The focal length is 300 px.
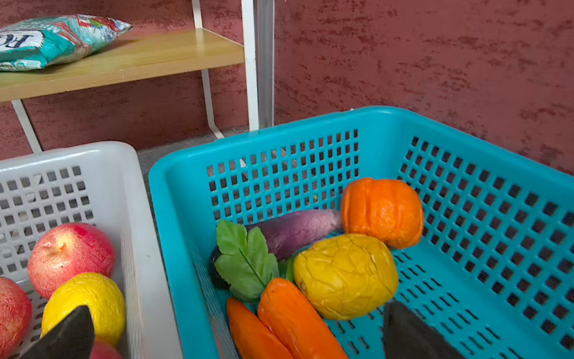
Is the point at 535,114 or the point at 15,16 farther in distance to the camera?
the point at 15,16

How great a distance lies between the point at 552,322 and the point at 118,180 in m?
0.336

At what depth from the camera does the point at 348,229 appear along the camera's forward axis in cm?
28.9

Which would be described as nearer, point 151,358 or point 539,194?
point 151,358

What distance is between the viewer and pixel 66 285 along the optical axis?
0.184 metres

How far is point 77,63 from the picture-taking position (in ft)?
0.847

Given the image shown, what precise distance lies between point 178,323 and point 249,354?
0.093m

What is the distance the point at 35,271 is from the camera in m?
0.200

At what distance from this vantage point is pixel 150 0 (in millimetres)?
394

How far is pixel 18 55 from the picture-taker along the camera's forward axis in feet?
0.709

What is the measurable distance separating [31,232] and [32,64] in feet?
0.470

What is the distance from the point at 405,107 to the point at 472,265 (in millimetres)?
148

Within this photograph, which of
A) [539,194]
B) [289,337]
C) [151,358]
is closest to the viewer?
[151,358]

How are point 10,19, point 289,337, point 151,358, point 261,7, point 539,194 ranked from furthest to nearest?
point 261,7
point 10,19
point 539,194
point 289,337
point 151,358

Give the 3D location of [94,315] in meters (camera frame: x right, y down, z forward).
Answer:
(-0.125, 0.083, 0.179)

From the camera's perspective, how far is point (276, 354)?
0.198 m

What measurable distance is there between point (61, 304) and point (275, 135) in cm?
20.6

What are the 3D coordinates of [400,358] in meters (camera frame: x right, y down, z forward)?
(0.032, 0.049, 0.100)

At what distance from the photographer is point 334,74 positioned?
15.94 inches

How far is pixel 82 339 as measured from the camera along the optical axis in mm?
84

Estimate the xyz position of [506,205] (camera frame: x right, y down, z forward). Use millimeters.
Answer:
(163, 17, 264)

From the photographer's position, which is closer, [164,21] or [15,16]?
[15,16]

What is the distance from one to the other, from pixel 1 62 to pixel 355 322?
0.371 m
